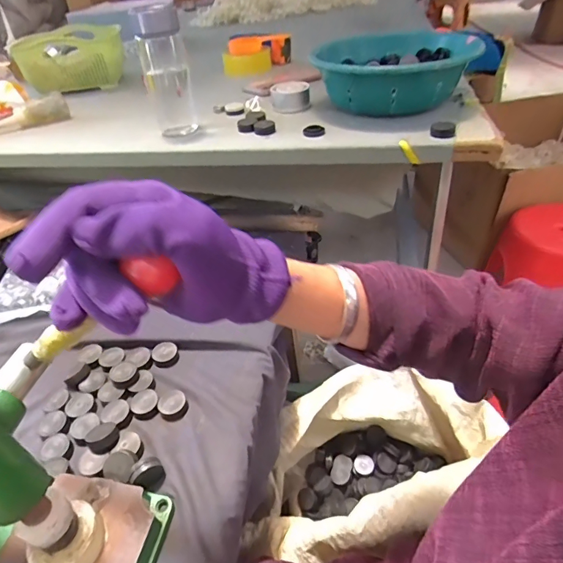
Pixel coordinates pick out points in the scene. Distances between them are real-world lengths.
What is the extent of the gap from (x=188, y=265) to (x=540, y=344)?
0.744ft

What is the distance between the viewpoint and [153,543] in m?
0.378

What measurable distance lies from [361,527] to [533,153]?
1.522 metres

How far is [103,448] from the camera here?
0.457m

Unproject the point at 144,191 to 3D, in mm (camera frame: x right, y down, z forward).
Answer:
(-74, -48, 225)

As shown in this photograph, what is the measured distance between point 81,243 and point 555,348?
283mm

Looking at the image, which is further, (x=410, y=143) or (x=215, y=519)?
(x=410, y=143)

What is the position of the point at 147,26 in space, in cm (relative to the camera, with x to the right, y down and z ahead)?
(-18.9, -36.1, 58.8)

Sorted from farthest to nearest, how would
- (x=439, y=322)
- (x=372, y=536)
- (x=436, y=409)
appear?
(x=436, y=409) → (x=372, y=536) → (x=439, y=322)

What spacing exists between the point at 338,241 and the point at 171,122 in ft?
2.988

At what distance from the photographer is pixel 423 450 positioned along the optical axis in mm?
710

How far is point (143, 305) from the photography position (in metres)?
0.218

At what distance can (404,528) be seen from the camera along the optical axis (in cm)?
49.7

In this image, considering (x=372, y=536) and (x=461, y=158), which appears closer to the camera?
(x=372, y=536)

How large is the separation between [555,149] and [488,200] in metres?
0.416

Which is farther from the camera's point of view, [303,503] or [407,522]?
[303,503]

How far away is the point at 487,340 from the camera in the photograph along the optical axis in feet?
1.020

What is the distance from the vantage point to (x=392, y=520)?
1.629ft

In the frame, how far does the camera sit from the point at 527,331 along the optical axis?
11.22 inches

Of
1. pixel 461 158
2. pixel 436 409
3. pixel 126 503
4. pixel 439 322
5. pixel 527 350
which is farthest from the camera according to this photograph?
pixel 436 409

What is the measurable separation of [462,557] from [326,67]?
24.62 inches

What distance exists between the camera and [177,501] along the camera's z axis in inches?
16.21

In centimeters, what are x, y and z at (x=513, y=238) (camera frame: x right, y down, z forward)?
(63.1, -11.6, 113.2)
